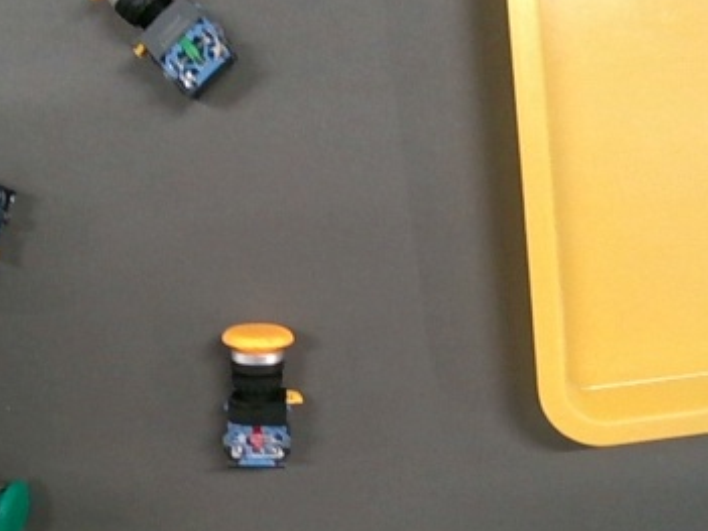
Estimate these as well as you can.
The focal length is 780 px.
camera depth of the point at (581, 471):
46.9 centimetres
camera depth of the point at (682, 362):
46.6 centimetres
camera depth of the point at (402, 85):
43.8 centimetres
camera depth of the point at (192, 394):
44.4 centimetres
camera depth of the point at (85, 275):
43.2 centimetres
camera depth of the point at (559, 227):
45.0 centimetres
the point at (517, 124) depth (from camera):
44.5 centimetres
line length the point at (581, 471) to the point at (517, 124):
20.3 centimetres
